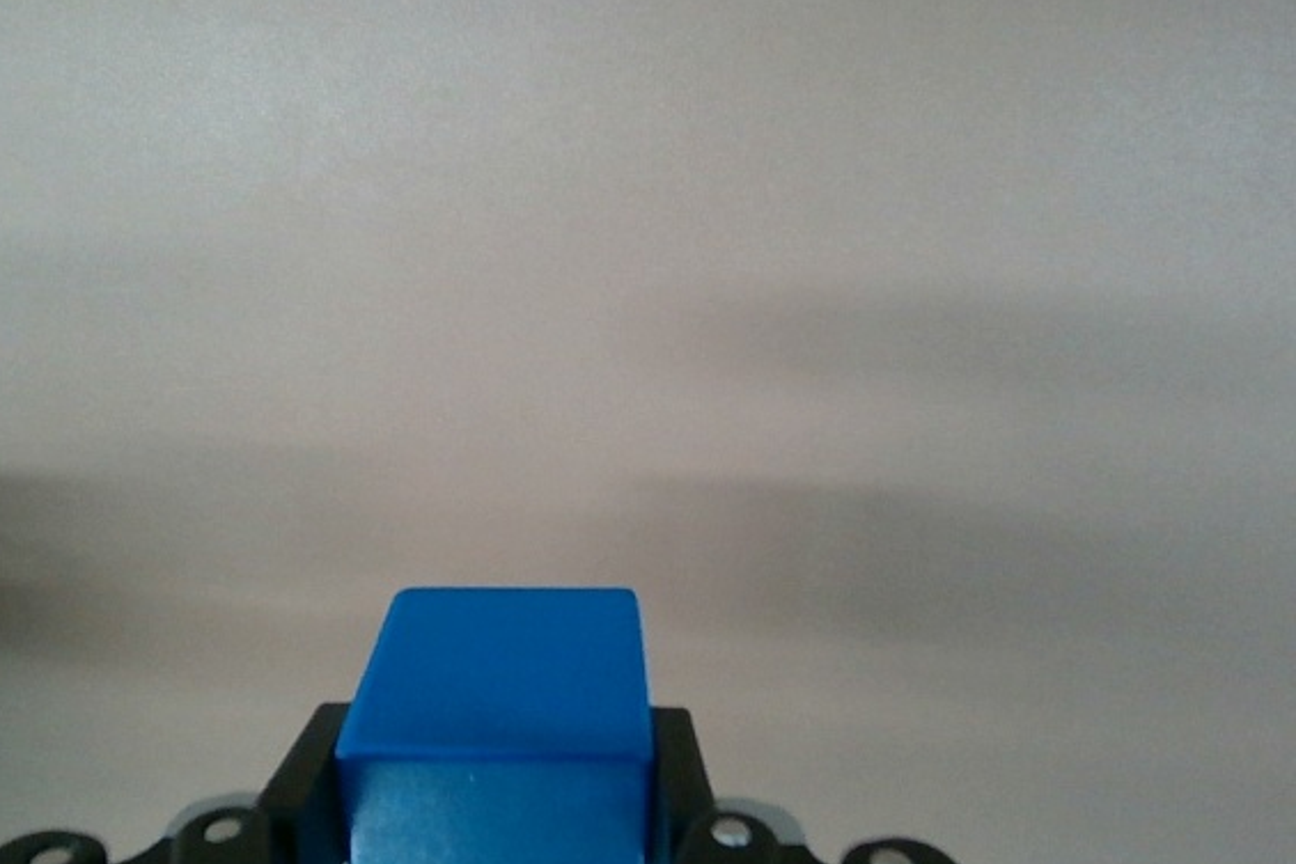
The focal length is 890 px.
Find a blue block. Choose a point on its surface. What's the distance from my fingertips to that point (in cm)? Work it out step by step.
Where the fingertips would meet: at (509, 757), depth ≈ 16.4 cm
Blue block: at (494, 762), depth ≈ 13.2 cm
Forward = object depth - fingertip depth = 13.2 - 16.4 = -3.2 cm
Right of the fingertips ≈ 0.0 cm
Down from the fingertips ≈ -1.1 cm
Distance = sqrt(forward^2 + right^2 + down^2) = sqrt((-3.2)^2 + 0.0^2 + (-1.1)^2) = 3.4 cm
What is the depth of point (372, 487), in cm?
37.0
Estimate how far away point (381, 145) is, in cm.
33.2
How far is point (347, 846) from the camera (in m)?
0.144
